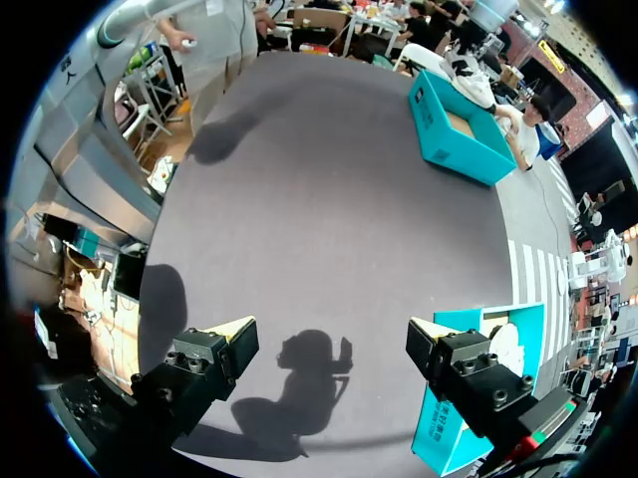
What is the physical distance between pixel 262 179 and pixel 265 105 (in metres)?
0.28

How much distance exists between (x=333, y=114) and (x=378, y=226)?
36.1cm

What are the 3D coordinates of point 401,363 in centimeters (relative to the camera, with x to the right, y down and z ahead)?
(13.7, 24.1, 36.0)

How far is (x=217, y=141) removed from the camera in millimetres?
435

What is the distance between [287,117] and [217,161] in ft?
0.74

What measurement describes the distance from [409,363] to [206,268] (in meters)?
0.45

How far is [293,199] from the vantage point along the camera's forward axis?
0.42m

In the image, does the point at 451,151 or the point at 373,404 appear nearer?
the point at 373,404

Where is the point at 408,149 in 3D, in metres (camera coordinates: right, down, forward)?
(0.212, -0.269, 0.524)

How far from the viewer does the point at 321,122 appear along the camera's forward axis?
50.1 centimetres

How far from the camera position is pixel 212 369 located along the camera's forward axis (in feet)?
0.19

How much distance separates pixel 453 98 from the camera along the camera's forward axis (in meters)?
0.58

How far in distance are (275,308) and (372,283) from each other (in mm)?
189

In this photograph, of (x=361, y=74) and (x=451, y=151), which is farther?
(x=361, y=74)

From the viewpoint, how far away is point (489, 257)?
473 millimetres

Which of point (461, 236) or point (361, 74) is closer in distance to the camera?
point (461, 236)

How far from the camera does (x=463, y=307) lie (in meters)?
0.42

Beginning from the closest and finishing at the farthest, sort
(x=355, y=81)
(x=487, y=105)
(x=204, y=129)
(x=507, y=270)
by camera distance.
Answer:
(x=487, y=105) < (x=204, y=129) < (x=507, y=270) < (x=355, y=81)

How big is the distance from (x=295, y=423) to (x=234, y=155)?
0.60 meters

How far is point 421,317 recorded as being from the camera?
0.39 metres

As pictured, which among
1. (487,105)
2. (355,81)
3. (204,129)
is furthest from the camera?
(355,81)

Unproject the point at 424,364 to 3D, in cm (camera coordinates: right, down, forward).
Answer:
(4.4, 5.8, 8.2)

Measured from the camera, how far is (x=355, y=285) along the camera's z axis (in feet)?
1.29
